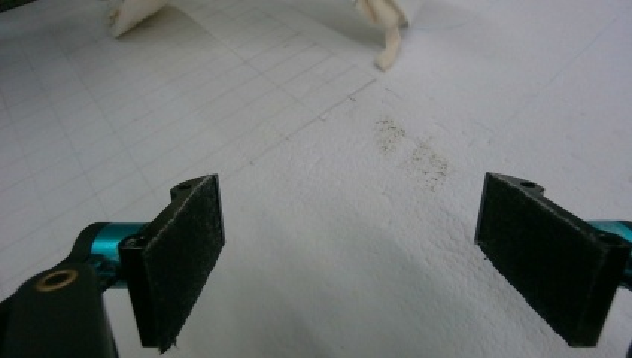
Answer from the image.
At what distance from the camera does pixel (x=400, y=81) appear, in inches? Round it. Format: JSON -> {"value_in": 8}
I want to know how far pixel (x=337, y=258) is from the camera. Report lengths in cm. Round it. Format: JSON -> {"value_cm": 14}
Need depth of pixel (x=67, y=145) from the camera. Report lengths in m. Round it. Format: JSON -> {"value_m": 0.19}
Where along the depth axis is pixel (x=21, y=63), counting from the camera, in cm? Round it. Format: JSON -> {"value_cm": 25}
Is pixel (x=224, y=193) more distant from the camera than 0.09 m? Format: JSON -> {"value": true}
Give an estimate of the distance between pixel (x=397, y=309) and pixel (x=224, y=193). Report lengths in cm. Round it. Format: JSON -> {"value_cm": 10}
